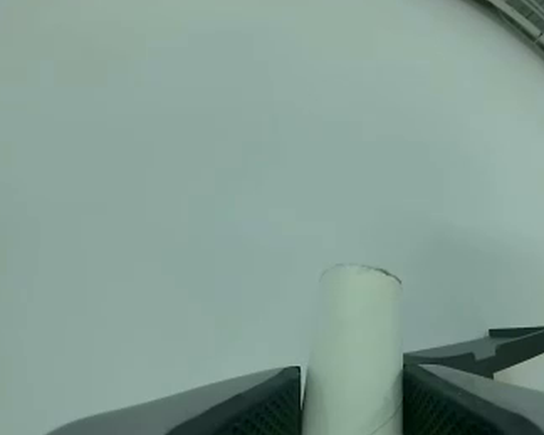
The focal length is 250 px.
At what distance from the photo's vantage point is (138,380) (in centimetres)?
19.7

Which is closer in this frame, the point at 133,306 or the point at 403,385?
the point at 403,385

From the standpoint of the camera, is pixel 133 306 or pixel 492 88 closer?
pixel 133 306

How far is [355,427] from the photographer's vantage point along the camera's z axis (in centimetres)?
8.1

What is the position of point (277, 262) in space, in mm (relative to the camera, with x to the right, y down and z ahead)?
(5, 43, 242)

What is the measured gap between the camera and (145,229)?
250 millimetres

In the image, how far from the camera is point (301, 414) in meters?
0.098

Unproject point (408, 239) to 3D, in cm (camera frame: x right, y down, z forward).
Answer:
(15.6, 2.3, 26.2)

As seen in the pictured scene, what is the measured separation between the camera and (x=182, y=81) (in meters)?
0.330

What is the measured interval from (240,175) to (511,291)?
15.68 inches

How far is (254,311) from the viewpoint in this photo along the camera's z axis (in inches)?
8.79

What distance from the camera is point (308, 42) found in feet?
1.296

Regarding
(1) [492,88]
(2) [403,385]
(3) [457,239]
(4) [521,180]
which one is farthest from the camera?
(1) [492,88]

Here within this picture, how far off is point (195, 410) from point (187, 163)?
9.80 inches

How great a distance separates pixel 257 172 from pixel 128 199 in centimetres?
13.6

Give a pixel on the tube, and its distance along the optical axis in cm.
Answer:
[356,373], 9.1 cm

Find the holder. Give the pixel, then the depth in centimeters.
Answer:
(497,350), 12.1 centimeters

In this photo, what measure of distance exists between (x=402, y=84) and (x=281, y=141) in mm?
268

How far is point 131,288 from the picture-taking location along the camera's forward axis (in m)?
0.228
